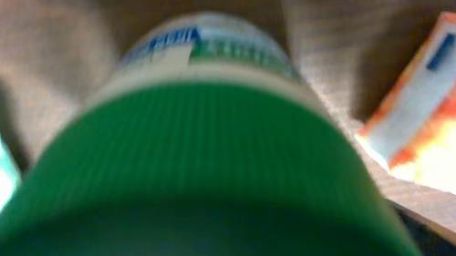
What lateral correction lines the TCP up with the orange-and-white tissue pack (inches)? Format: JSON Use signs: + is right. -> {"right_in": 2.6}
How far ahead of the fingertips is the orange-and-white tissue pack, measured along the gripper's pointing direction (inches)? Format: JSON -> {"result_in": 0.3}
